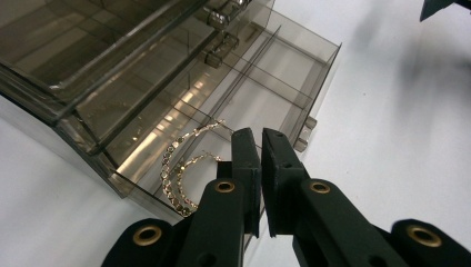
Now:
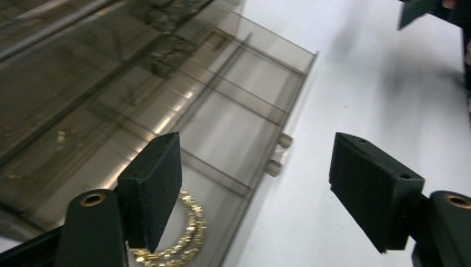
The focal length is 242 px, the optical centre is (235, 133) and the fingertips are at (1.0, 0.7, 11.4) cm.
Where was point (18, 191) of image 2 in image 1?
[113, 155]
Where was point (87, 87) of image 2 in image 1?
[159, 79]
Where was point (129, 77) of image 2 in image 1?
[190, 66]
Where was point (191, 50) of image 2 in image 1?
[235, 44]
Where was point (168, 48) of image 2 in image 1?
[217, 42]
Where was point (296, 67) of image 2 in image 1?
[320, 57]
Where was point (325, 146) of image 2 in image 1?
[345, 129]
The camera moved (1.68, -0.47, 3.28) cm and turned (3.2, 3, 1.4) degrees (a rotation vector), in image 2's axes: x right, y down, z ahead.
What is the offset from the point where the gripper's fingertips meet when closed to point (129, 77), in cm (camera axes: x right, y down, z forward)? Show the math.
Same point in image 1: (190, 66)
Lens distortion: small
Corrected for the turn = (190, 66) rotated by (-3.2, -3, -1.4) degrees = (176, 81)
Shift in x = 176 − 129 = 47 px
Pixels from centre = 176 − 235 = -59 px
Depth = (focal length × move right − pixels from centre × move ahead) ÷ shift = (242 × 1.68 − (-59) × 3.28) ÷ 47 = (406.56 − (-193.52)) ÷ 47 = 600.08 ÷ 47 = 12.8 cm
Right of the camera = (x − centre x) × depth ÷ focal length = (129 − 235) × 12.8 ÷ 242 = -5.6 cm
Down from the camera = (y − centre y) × depth ÷ focal length = (77 − 133) × 12.8 ÷ 242 = -3.0 cm
Offset = (right, down, depth) − fingertips = (-5.6, -3.0, 12.8) − (1.0, 0.7, 11.4) = (-6.6, -3.7, 1.4) cm
If I closed now, would that point be between the fingertips? no
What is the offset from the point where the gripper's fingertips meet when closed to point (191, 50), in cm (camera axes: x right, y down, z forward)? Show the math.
Same point in image 1: (235, 44)
Lens distortion: small
Corrected for the turn = (235, 44) rotated by (-3.2, -3, -1.4) degrees = (220, 59)
Shift in x = 220 − 191 = 29 px
Pixels from centre = 220 − 235 = -15 px
Depth = (focal length × move right − pixels from centre × move ahead) ÷ shift = (242 × 1.68 − (-15) × 3.28) ÷ 29 = (406.56 − (-49.2)) ÷ 29 = 455.76 ÷ 29 = 15.7 cm
Right of the camera = (x − centre x) × depth ÷ focal length = (191 − 235) × 15.7 ÷ 242 = -2.9 cm
Down from the camera = (y − centre y) × depth ÷ focal length = (50 − 133) × 15.7 ÷ 242 = -5.4 cm
Offset = (right, down, depth) − fingertips = (-2.9, -5.4, 15.7) − (1.0, 0.7, 11.4) = (-3.9, -6.1, 4.3) cm
If I closed now, would that point be between the fingertips? no
